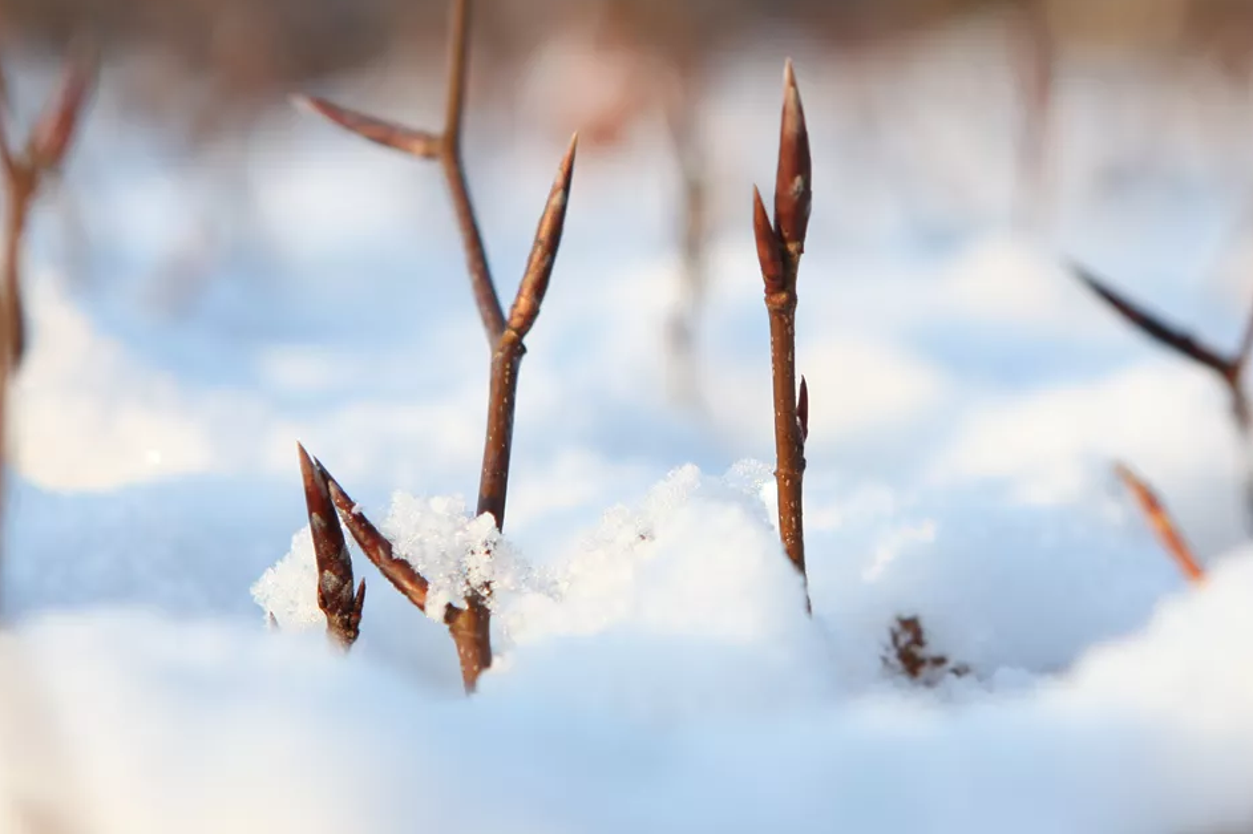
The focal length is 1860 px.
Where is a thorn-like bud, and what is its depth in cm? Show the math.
Pixel: (331, 555)
Endpoints: (304, 446), (348, 647)
Apparent span = sqrt((348 - 304)^2 + (647 - 446)^2) = 206 px
Real span: about 1.9 cm
Distance from the camera = focal length * real span / apparent span = 1860 * 1.9 / 206 = 17.2 cm
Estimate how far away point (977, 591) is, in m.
0.197
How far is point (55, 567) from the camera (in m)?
0.199
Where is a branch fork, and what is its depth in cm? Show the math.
Pixel: (784, 311)
Endpoints: (789, 61), (811, 606)
Apparent span = sqrt((811 - 789)^2 + (606 - 61)^2) = 545 px
Real span: about 4.7 cm
Distance from the camera = focal length * real span / apparent span = 1860 * 4.7 / 545 = 16.0 cm
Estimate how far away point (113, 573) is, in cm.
19.9
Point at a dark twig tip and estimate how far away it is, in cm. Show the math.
Pixel: (545, 247)
Endpoints: (517, 339), (578, 134)
Apparent span = sqrt((578 - 517)^2 + (339 - 134)^2) = 214 px
Real span: about 1.9 cm
Distance from the camera = focal length * real span / apparent span = 1860 * 1.9 / 214 = 16.5 cm
